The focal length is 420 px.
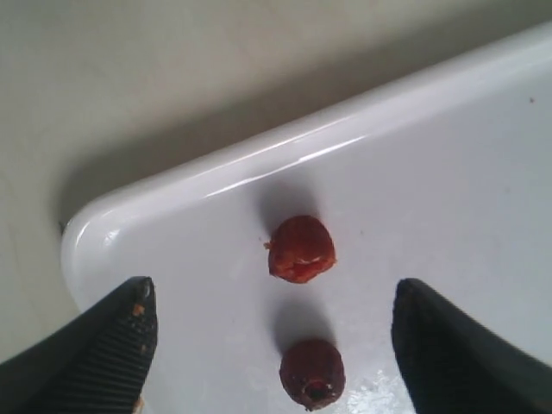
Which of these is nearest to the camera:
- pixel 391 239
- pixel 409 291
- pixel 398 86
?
pixel 409 291

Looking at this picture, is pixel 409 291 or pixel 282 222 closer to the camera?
pixel 409 291

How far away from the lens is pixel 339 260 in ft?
0.601

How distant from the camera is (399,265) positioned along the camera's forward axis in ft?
0.605

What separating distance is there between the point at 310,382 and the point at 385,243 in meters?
0.065

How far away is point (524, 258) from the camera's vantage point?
0.184m

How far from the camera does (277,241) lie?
0.169 meters

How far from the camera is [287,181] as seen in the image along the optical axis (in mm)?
174

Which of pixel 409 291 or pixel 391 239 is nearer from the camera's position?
pixel 409 291

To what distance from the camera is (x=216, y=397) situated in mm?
202

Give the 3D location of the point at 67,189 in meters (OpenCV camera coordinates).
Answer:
(-0.085, 0.000, 0.176)

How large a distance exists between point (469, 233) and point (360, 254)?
1.82 inches

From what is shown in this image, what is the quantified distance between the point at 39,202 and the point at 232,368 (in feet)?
0.366

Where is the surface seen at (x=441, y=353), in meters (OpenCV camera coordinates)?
(0.036, 0.035, 0.091)

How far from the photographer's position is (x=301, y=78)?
16.6cm

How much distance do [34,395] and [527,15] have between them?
0.188m

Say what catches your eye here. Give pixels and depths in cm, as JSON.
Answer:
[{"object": "orange-red torn date", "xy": [300, 247], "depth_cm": 16.2}, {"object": "white tray", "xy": [448, 139], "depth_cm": 17.1}, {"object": "dark date", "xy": [312, 373], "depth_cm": 17.9}]

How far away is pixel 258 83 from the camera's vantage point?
166mm
